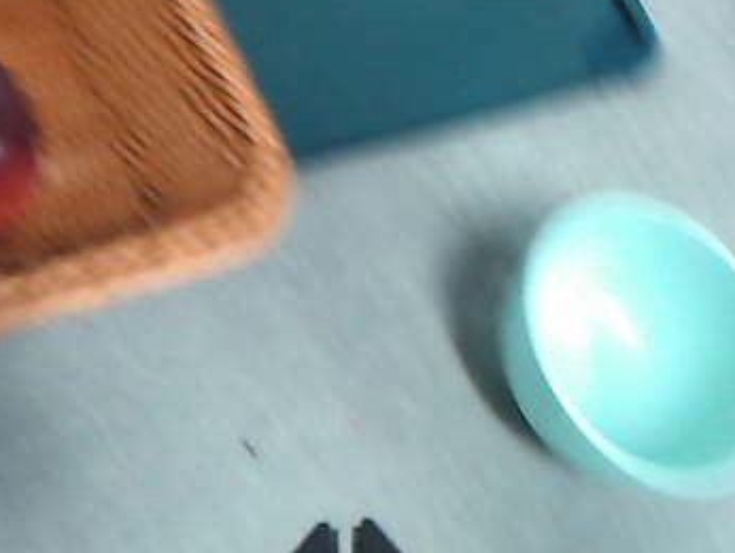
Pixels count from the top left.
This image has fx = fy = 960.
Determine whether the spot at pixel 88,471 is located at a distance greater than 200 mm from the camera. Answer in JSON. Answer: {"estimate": true}
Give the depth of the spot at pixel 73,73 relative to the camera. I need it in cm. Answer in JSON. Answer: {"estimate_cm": 37.8}
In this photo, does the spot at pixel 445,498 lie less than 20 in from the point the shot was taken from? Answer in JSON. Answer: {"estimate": true}
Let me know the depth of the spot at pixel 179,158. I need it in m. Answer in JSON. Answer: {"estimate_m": 0.353}
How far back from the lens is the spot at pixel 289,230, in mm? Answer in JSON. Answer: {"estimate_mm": 397}
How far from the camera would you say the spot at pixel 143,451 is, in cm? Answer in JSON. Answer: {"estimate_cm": 33.5}
